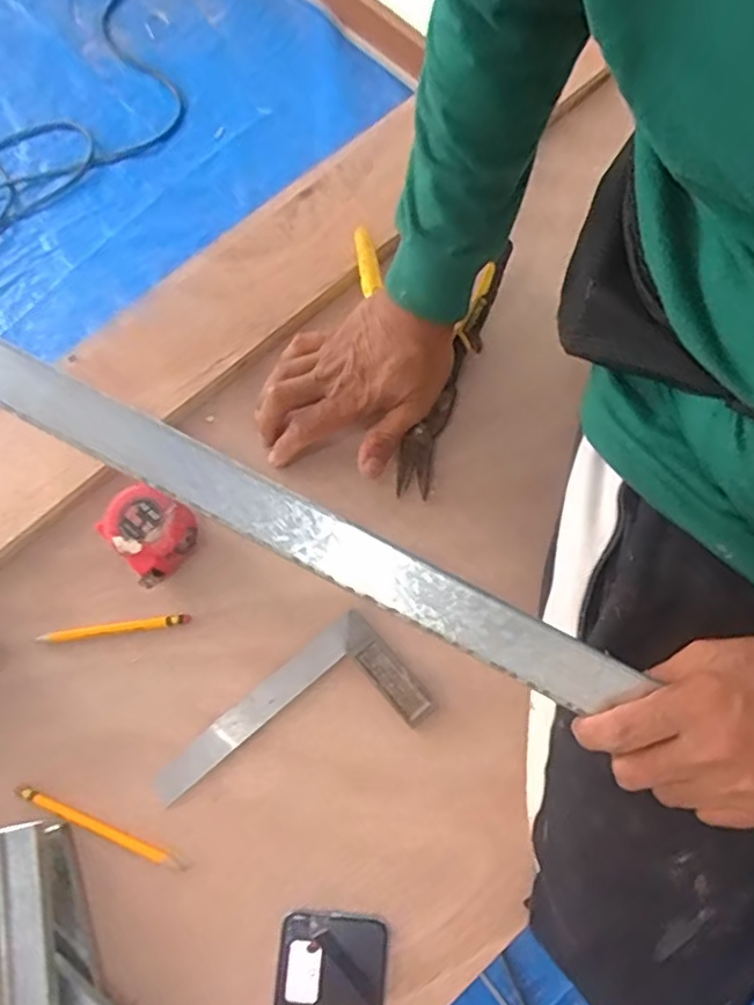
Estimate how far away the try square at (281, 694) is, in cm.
51.8
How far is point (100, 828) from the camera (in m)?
0.50
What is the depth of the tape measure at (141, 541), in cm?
54.5
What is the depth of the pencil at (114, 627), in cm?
54.3
